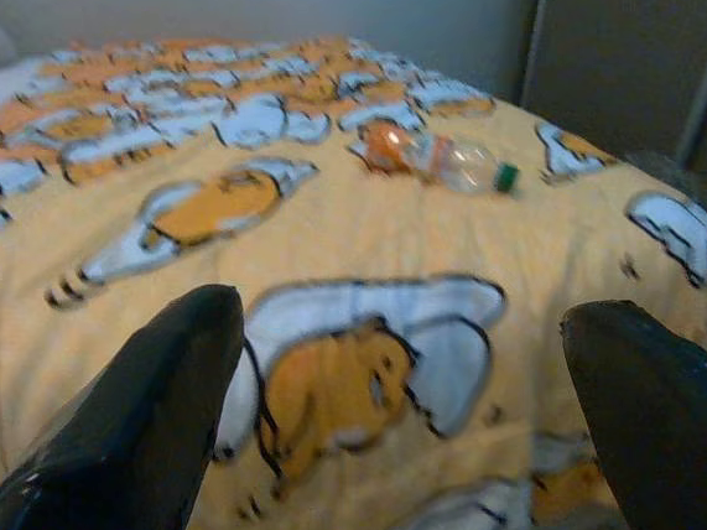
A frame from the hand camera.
> Along the viewing direction, how far away is the plastic bottle near (x=440, y=157)? I need it in centimeters. Reply in plain English.
It's about 57.2 cm away.
> Please report the distance between the lens and the spot at (x=76, y=264). I need it in centimeters. Reply in plain English.
44.7 cm.
> Work out how far the spot at (x=296, y=65) is from the camera's viewpoint. I need it in centimeters. Reply in plain English.
I'd say 112.9 cm.
> Please tell me the depth of the spot at (x=677, y=453) as seen from the camera. I need it in centimeters. Reply in plain English.
Roughly 6.7 cm from the viewpoint.
> Give me the depth of the spot at (x=67, y=214). I need it in centimeters. Reply in plain English.
About 52.1 cm.
> What distance is the spot at (x=385, y=151) from the camera at? I need it in centimeters. Reply in plain English.
Somewhere near 59.5 cm.
